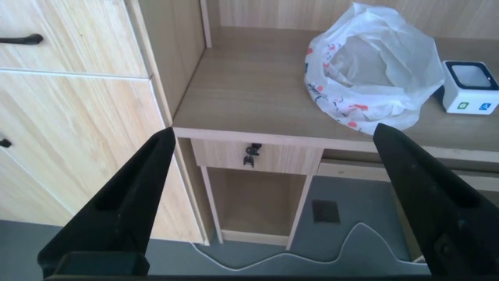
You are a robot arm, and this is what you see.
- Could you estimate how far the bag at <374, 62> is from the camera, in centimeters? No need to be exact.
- 64 cm
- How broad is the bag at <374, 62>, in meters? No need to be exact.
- 0.26 m
